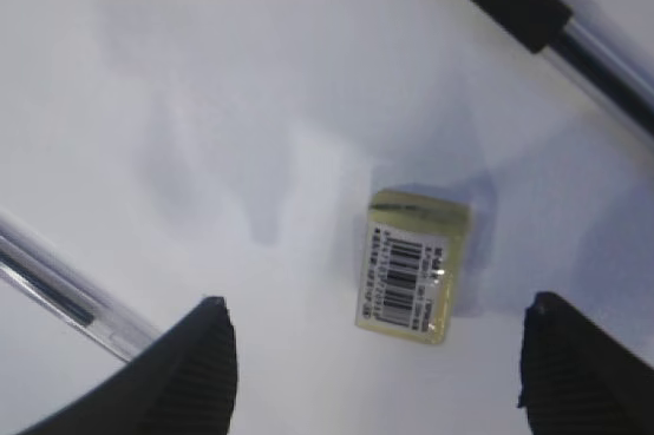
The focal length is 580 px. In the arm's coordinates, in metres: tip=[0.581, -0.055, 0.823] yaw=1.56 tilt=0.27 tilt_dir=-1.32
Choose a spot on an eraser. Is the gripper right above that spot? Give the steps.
Eraser: at (412, 267)
Spot straight below the gripper: (387, 278)
Gap right in the image ≈ 0.006 m
Gap up in the image ≈ 0.003 m
Image right, in the arm's axes = (cos(yaw), sin(yaw)) = (cos(1.56), sin(1.56)) = (0.011, 1.000)
Image up, in the arm's axes = (-sin(yaw), cos(yaw)) = (-1.000, 0.011)
Move = gap right * image right + gap up * image up = 0.006 * (0.011, 1.000) + 0.003 * (-1.000, 0.011) = (-0.003, 0.006) m
New position = tip + move = (0.581, -0.055) + (-0.003, 0.006) = (0.578, -0.049) m
Length of the move = sqrt((-0.003)^2 + 0.006^2) = 0.007 m
Lined up (within 0.02 m)? 0.007 < 0.02, so yes
